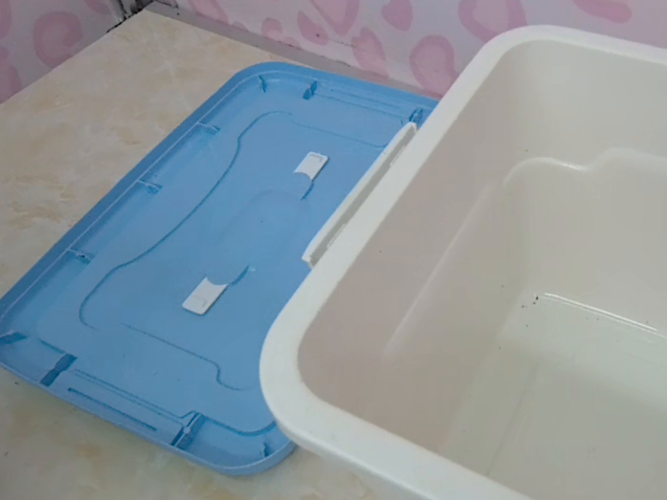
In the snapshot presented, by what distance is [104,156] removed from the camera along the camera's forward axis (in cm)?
61.5

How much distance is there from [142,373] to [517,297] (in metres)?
0.248

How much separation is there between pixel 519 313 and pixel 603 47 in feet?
0.569

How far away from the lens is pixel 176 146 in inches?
23.19

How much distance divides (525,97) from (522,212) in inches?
2.66

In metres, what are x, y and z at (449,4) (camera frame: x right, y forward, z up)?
(0.103, 0.550, 0.195)

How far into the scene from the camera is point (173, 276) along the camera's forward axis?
1.630 feet

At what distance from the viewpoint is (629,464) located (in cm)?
33.3

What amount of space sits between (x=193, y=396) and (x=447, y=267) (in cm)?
19.8

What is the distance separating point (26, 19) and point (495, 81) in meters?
0.626

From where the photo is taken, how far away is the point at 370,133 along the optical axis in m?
0.561

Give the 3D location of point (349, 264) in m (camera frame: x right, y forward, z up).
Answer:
(0.008, 0.242, -0.006)

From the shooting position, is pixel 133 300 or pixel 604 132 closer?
pixel 604 132

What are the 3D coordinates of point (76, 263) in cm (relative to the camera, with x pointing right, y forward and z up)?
(-18.1, 52.4, -1.1)

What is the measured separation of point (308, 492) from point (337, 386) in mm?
151

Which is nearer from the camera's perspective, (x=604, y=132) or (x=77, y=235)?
(x=604, y=132)

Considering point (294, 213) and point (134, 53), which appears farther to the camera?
point (134, 53)

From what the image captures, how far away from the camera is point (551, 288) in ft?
1.348

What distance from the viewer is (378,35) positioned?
0.627 meters

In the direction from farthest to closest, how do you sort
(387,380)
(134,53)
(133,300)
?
(134,53) > (133,300) > (387,380)

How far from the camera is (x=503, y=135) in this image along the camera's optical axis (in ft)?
1.100

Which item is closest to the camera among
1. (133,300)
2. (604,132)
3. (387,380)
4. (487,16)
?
(387,380)

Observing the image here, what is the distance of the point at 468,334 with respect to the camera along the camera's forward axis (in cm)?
36.0
